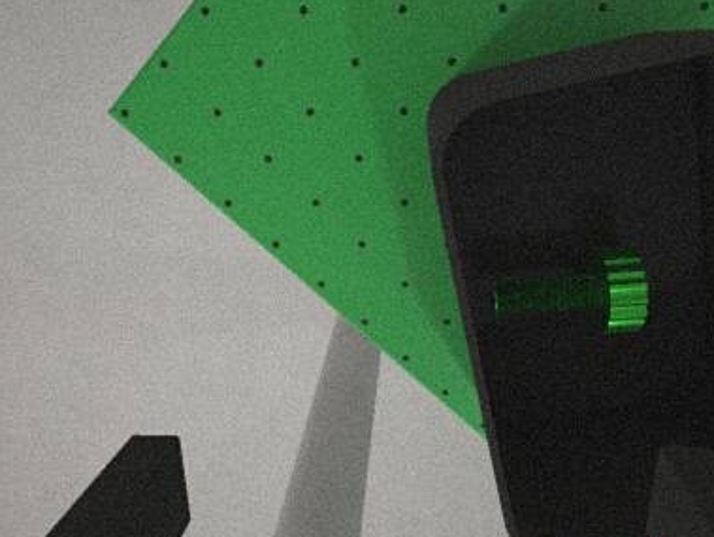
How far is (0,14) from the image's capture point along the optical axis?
1.06 meters

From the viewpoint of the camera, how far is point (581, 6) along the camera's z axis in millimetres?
232

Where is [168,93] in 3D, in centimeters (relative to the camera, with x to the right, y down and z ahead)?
(-8.1, -7.6, 26.2)

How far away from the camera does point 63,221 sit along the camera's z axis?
119.7 cm

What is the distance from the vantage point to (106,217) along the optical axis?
46.68 inches

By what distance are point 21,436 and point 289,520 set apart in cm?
107.0

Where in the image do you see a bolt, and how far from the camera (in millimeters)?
(600, 291), 246 millimeters

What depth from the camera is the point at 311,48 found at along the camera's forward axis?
9.81 inches

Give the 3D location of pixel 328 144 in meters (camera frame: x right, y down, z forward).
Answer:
(-0.012, -0.056, 0.263)

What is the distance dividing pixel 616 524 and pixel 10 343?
4.500 feet

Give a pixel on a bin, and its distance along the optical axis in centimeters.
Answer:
(705, 240), 25.6 centimeters

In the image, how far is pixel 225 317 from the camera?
1242 millimetres

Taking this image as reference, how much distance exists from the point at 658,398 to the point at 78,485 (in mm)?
1475

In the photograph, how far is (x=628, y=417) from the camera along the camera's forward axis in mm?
284

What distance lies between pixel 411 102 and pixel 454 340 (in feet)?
0.39

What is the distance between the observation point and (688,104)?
0.783 feet
